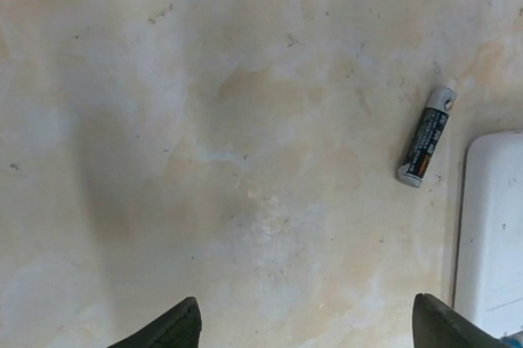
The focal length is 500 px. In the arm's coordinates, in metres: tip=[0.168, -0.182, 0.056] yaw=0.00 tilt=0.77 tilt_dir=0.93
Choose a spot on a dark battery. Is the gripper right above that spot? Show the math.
Dark battery: at (424, 135)
Going straight down, the gripper lands at: (249, 265)
Offset right in the picture ≈ 0.075 m
Offset up in the picture ≈ 0.047 m
Picture right, in the arm's axes = (cos(yaw), sin(yaw)) = (cos(0.00), sin(0.00)) = (1.000, 0.000)
Picture up, in the arm's axes = (-sin(yaw), cos(yaw)) = (0.000, 1.000)
Move = offset right × picture right + offset up × picture up = 0.075 × (1.000, 0.000) + 0.047 × (0.000, 1.000) = (0.075, 0.047) m
New position = tip + move = (0.168, -0.182) + (0.075, 0.047) = (0.243, -0.135) m
Distance to move = √(0.075² + 0.047²) = 0.089 m
Lined up (within 0.02 m)? 0.089 ≥ 0.02, so no
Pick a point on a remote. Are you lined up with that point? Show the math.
Remote: at (507, 232)
Going straight down, the gripper lands at: (249, 265)
Offset right in the picture ≈ 0.122 m
Offset up in the picture ≈ 0.002 m
Picture right, in the arm's axes = (cos(yaw), sin(yaw)) = (cos(0.00), sin(0.00)) = (1.000, 0.000)
Picture up, in the arm's axes = (-sin(yaw), cos(yaw)) = (0.000, 1.000)
Move = offset right × picture right + offset up × picture up = 0.122 × (1.000, 0.000) + 0.002 × (0.000, 1.000) = (0.122, 0.002) m
New position = tip + move = (0.168, -0.182) + (0.122, 0.002) = (0.290, -0.180) m
Distance to move = √(0.122² + 0.002²) = 0.122 m
Lined up (within 0.02 m)? 0.122 ≥ 0.02, so no
